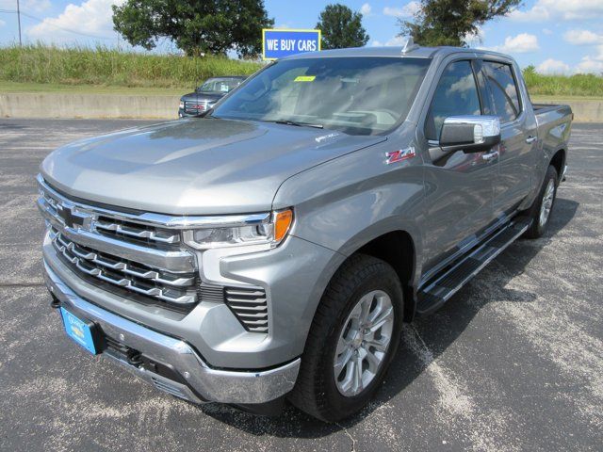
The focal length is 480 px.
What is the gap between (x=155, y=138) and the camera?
258cm

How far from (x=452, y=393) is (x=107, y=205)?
2105 mm

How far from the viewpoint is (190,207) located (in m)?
1.83

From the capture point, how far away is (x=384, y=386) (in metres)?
2.79

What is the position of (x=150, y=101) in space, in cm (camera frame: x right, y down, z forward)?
(-597, -493, 1891)

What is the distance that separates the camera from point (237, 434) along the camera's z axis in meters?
2.41

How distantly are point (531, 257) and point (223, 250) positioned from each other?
4054 millimetres

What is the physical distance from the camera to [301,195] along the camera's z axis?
1.95 metres

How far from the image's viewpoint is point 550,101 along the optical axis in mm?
22562

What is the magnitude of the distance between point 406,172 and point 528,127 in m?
2.38

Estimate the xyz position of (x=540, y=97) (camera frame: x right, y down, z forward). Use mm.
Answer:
(11960, -6440, 23969)

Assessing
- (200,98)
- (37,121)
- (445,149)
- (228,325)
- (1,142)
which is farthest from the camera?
(37,121)

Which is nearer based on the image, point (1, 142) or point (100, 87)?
point (1, 142)

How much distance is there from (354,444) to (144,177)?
1.60 meters

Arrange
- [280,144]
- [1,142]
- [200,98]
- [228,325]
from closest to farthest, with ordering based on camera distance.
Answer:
[228,325]
[280,144]
[1,142]
[200,98]

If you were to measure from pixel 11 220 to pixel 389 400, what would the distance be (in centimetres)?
507

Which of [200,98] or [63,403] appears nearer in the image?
[63,403]

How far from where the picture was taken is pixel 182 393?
6.73ft

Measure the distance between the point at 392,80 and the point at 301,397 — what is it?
6.69ft

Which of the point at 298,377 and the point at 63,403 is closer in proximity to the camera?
the point at 298,377

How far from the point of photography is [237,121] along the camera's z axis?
10.4 ft

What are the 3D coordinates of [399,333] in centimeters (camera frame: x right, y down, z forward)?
(56, 61, 272)

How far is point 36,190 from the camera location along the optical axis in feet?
23.1
